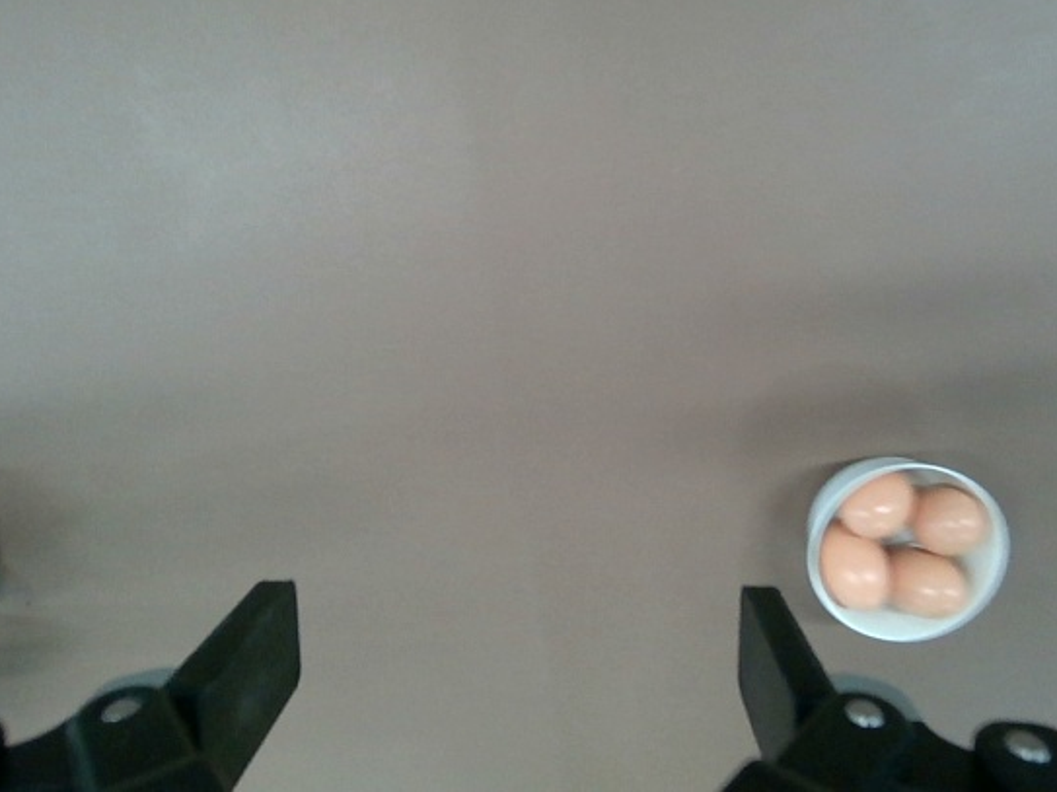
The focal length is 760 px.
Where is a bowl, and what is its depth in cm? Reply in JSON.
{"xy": [984, 563], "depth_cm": 46.1}
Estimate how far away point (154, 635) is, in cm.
53.8
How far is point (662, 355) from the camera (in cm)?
48.9
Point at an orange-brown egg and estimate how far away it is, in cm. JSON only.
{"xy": [927, 582], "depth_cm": 45.0}
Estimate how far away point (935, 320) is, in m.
0.478
